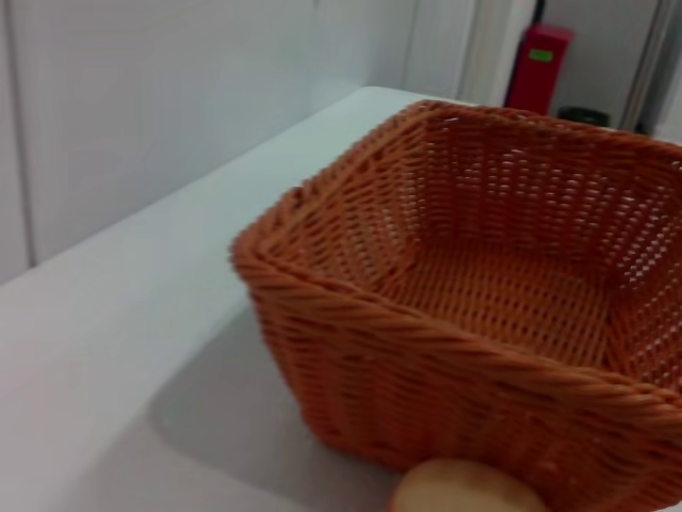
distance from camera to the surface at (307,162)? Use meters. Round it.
0.62
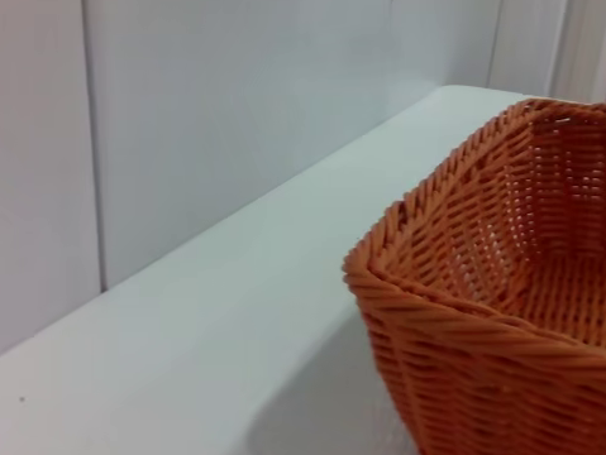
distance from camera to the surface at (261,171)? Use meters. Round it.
0.57
